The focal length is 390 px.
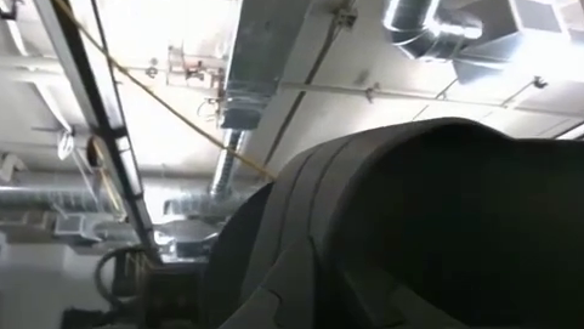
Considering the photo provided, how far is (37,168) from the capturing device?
405.6 cm

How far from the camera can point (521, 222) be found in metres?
0.136

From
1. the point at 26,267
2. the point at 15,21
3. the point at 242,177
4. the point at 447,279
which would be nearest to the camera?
the point at 447,279

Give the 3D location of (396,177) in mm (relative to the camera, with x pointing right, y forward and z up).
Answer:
(35, 134, -5)

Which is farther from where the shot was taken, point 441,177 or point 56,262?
point 56,262

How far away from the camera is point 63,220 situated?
458.7 cm

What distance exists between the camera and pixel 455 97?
3516mm

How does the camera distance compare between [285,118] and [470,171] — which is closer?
[470,171]

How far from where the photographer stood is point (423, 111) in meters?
3.669

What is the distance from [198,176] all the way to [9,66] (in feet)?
6.560

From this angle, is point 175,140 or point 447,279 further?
point 175,140

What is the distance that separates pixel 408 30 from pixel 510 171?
2525mm

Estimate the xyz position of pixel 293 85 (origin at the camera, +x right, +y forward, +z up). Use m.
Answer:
(0.008, 3.268, 0.647)

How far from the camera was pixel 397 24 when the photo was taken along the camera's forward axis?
7.954ft

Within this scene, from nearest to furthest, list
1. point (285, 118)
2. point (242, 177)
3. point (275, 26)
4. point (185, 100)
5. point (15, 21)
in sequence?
point (275, 26), point (15, 21), point (185, 100), point (285, 118), point (242, 177)

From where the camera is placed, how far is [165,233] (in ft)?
15.510

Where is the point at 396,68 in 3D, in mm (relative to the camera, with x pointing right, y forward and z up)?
(837, 3200, 768)

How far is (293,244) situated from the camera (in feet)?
0.316

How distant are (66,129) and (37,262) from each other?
2.465 m

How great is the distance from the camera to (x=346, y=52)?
118.62 inches

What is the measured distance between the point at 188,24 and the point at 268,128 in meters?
1.293

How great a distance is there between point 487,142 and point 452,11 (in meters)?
2.809

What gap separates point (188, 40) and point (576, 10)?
273.4 centimetres
